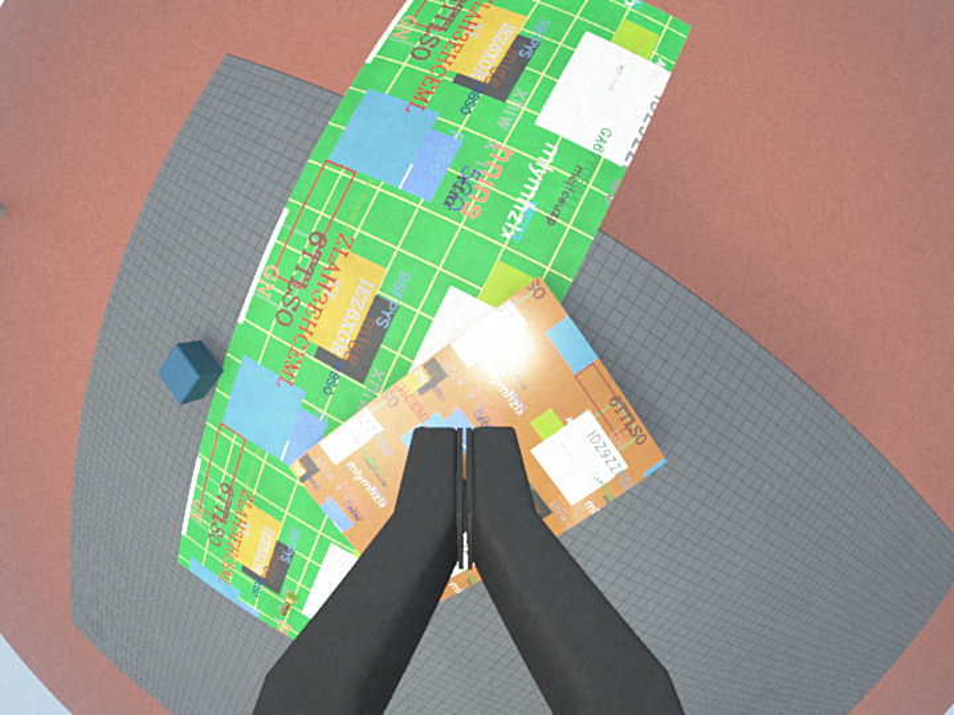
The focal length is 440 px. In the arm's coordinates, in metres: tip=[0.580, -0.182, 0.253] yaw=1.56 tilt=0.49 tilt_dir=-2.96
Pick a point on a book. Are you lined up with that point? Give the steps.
Book: pixel (492, 385)
Going straight down, the gripper lands at: (492, 368)
Error right in the image ≈ 0.000 m
Error up in the image ≈ -0.010 m
Image right, in the arm's axes = (cos(yaw), sin(yaw)) = (cos(1.56), sin(1.56)) = (0.011, 1.000)
Image up, in the arm's axes = (-sin(yaw), cos(yaw)) = (-1.000, 0.011)
Move = error right × image right + error up × image up = 0.000 × (0.011, 1.000) + (-0.010) × (-1.000, 0.011) = (0.010, 0.000) m
New position = tip + move = (0.580, -0.182) + (0.010, 0.000) = (0.590, -0.182) m
Length of the move = √(0.010² + 0.000²) = 0.010 m
Lined up (within 0.02 m)? 0.010 < 0.02, so yes
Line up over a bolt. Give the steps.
Bolt: pixel (289, 601)
Going straight down, the gripper lands at: (492, 368)
Error right in the image ≈ -0.172 m
Error up in the image ≈ -0.206 m
Image right, in the arm's axes = (cos(yaw), sin(yaw)) = (cos(1.56), sin(1.56)) = (0.011, 1.000)
Image up, in the arm's axes = (-sin(yaw), cos(yaw)) = (-1.000, 0.011)
Move = error right × image right + error up × image up = -0.172 × (0.011, 1.000) + (-0.206) × (-1.000, 0.011) = (0.204, -0.174) m
New position = tip + move = (0.580, -0.182) + (0.204, -0.174) = (0.784, -0.356) m
Length of the move = √(0.204² + (-0.174)²) = 0.268 m
Already lined up (within 0.02 m)? 0.268 ≥ 0.02, so no
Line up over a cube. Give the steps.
Cube: pixel (190, 371)
Going straight down, the gripper lands at: (492, 368)
Error right in the image ≈ -0.215 m
Error up in the image ≈ -0.004 m
Image right, in the arm's axes = (cos(yaw), sin(yaw)) = (cos(1.56), sin(1.56)) = (0.011, 1.000)
Image up, in the arm's axes = (-sin(yaw), cos(yaw)) = (-1.000, 0.011)
Move = error right × image right + error up × image up = -0.215 × (0.011, 1.000) + (-0.004) × (-1.000, 0.011) = (0.002, -0.215) m
New position = tip + move = (0.580, -0.182) + (0.002, -0.215) = (0.582, -0.397) m
Length of the move = √(0.002² + (-0.215)²) = 0.215 m
Already lined up (within 0.02 m)? 0.215 ≥ 0.02, so no
